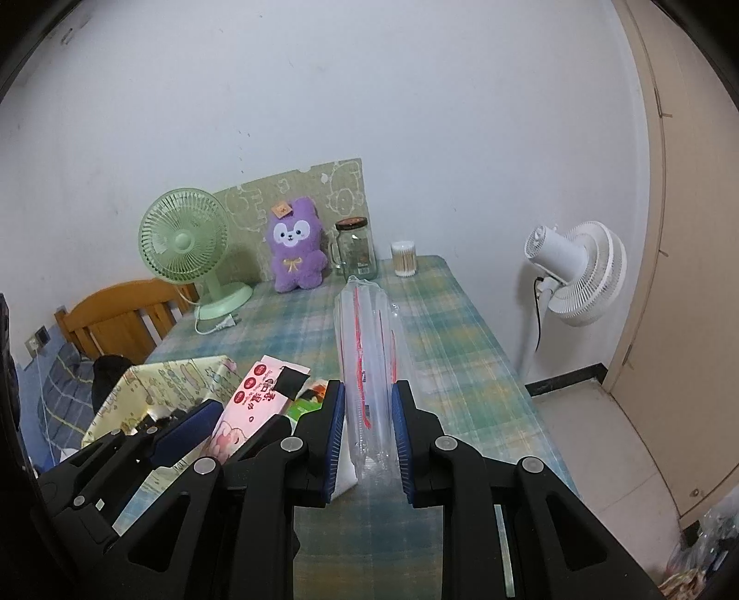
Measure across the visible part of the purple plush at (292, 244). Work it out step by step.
True size ~ 11.8 cm
Endpoints: (270, 249), (319, 240)
Apparent size = sqrt((319 - 270)**2 + (249 - 240)**2) = 50 px
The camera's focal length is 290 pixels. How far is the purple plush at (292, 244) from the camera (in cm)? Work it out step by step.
Depth = focal length * true size / apparent size = 290 * 11.8 / 50 = 68.4 cm
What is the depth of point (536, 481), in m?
0.057
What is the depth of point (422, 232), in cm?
71.0
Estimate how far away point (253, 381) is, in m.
0.154
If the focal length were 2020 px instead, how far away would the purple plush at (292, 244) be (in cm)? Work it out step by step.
Depth = focal length * true size / apparent size = 2020 * 11.8 / 50 = 476.7 cm
